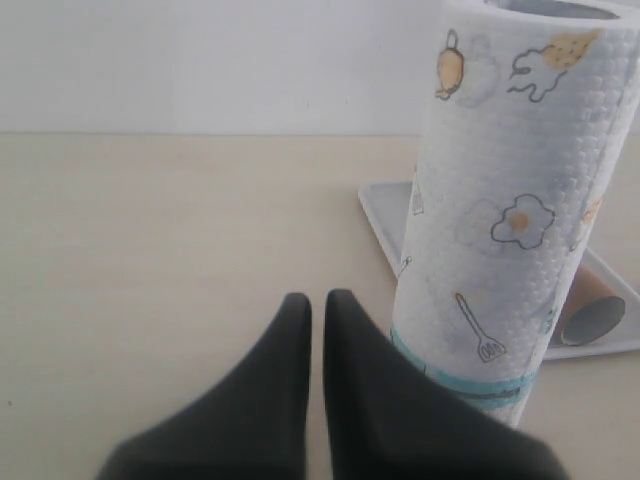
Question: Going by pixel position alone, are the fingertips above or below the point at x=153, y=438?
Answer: above

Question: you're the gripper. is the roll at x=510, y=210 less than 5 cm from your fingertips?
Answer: no

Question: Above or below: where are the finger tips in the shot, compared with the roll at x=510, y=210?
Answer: below

